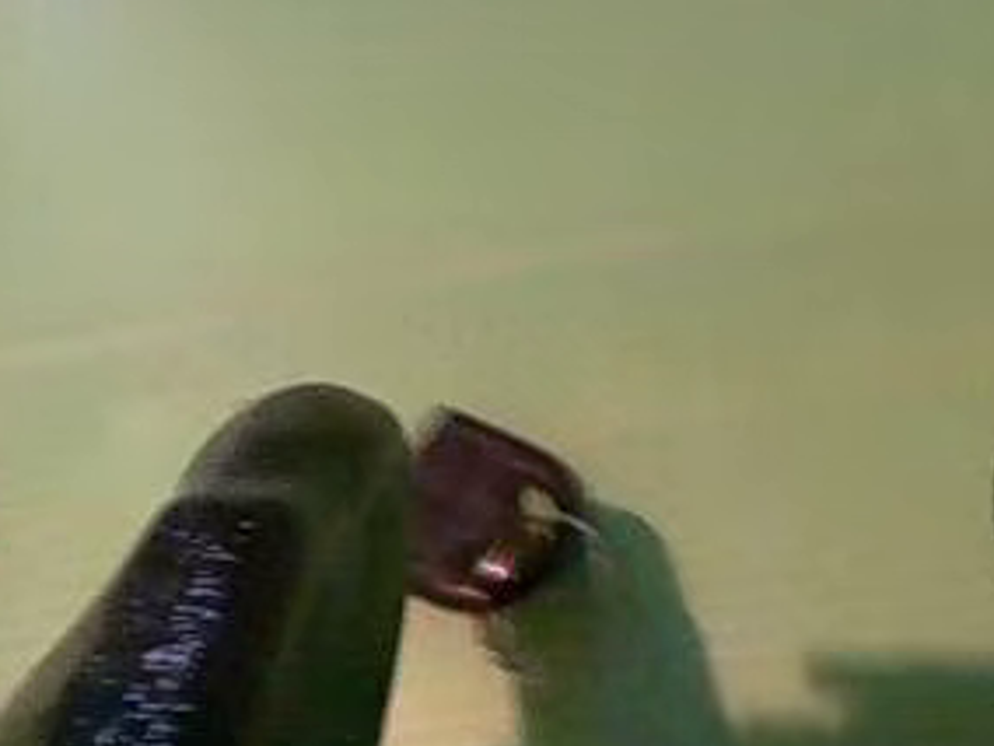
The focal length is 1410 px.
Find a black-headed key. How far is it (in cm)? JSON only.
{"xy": [488, 513], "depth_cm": 15.1}
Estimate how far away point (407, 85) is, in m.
0.188
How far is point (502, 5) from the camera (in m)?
0.194
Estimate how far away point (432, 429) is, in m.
0.157
